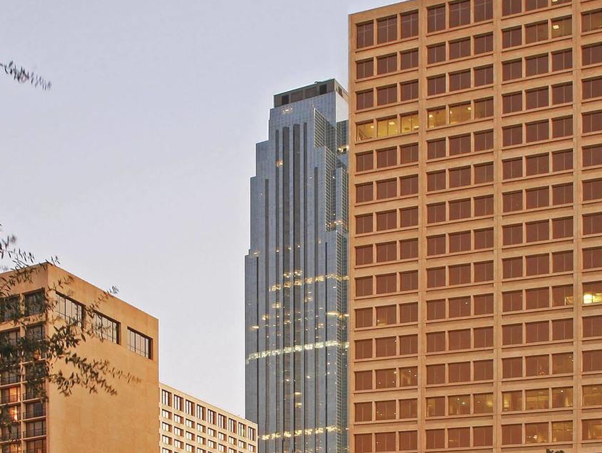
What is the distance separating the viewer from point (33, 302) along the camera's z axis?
16.4 metres

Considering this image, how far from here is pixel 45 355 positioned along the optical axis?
16474mm

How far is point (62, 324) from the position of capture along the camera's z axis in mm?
16636

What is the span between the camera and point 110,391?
1700 centimetres

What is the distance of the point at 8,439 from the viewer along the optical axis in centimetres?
1535

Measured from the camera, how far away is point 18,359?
15917 mm
